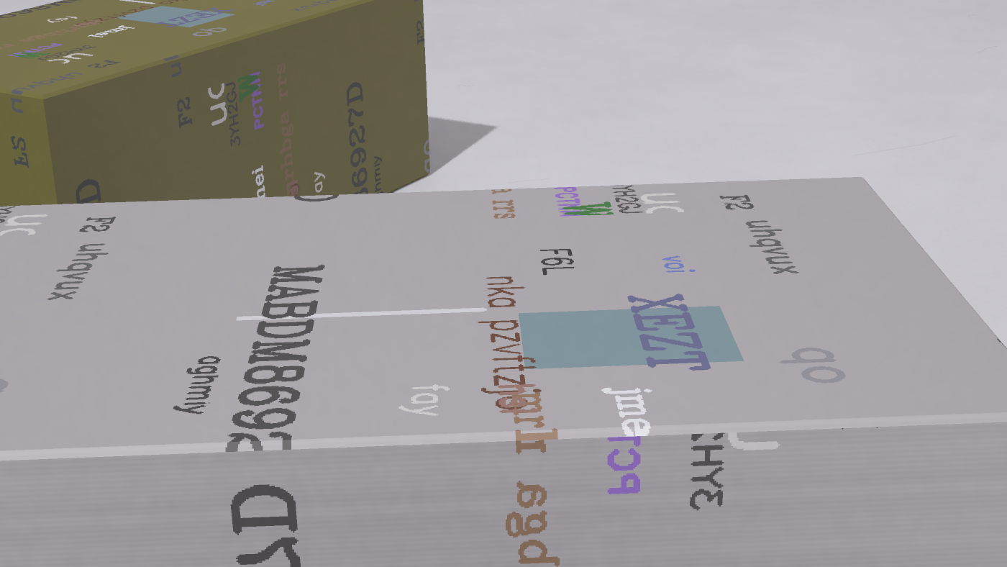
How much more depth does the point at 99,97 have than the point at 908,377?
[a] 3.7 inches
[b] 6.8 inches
b
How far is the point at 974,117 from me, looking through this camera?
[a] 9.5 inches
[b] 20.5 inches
b
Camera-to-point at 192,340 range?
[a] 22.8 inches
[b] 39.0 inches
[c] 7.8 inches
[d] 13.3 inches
c
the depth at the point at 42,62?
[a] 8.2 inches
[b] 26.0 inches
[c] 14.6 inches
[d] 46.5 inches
c
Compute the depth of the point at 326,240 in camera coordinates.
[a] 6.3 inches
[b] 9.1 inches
b
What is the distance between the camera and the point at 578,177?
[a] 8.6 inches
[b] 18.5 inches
b
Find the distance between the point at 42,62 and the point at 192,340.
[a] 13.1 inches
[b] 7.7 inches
b
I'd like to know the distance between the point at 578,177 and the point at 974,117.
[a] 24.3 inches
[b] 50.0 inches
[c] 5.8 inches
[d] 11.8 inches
c
